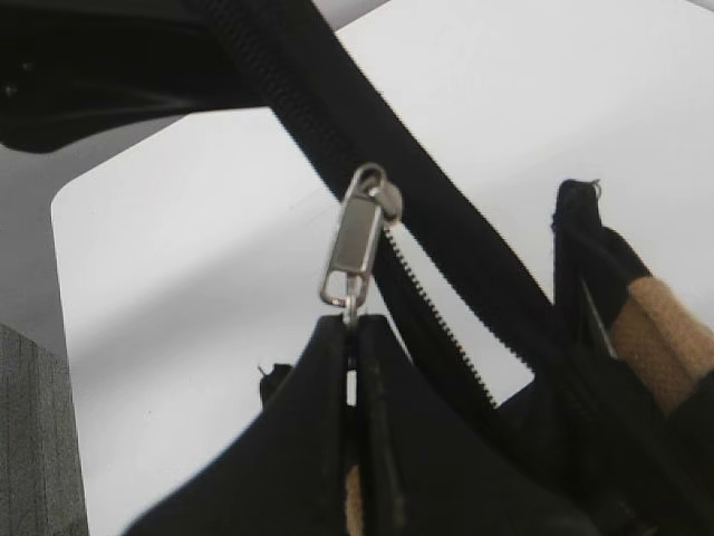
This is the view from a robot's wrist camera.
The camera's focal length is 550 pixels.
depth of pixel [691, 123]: 0.348 metres
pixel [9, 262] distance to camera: 0.662 metres
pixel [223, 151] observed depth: 0.502 metres
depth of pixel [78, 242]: 0.504 metres
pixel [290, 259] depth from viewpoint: 0.402 metres
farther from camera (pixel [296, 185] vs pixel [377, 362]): Pixel [296, 185]
